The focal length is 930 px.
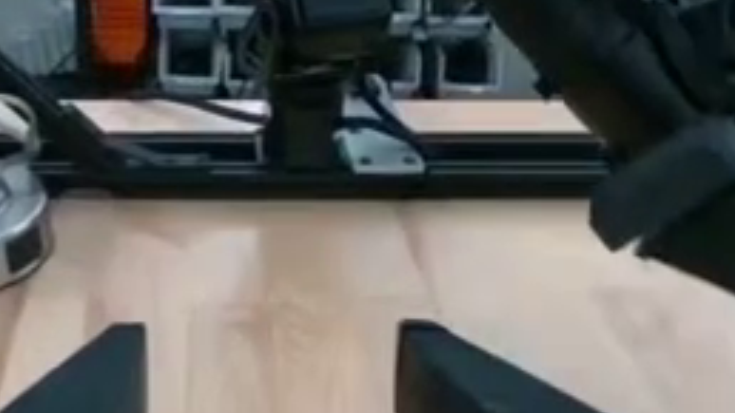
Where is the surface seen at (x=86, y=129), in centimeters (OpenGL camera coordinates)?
(-18.6, 5.1, -58.9)

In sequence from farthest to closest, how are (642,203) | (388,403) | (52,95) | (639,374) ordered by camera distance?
1. (52,95)
2. (639,374)
3. (388,403)
4. (642,203)

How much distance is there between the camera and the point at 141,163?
60.3 centimetres

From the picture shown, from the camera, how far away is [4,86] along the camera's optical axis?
1.831 feet

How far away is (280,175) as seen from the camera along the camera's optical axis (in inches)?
24.65

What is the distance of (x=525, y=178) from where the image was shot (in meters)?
0.658

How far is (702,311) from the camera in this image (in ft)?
1.825

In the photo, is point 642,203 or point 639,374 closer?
point 642,203

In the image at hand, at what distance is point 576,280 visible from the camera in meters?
0.573

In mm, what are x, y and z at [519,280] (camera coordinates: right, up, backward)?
(85, -43, -567)

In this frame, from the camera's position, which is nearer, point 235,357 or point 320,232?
point 235,357

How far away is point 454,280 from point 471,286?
0.011m

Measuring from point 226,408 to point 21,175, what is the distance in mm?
218

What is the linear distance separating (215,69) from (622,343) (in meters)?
1.799

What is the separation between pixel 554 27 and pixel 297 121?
0.264 m

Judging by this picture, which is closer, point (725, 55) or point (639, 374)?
point (725, 55)

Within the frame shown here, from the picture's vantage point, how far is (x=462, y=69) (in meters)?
2.317

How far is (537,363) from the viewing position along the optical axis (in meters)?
0.496

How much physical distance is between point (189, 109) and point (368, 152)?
0.551ft

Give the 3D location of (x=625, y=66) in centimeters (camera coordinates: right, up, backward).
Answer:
(9.8, 5.5, -38.6)

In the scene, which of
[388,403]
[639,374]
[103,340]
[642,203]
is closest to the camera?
[103,340]

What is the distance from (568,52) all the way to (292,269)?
0.223 meters

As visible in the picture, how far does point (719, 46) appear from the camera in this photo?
391 mm
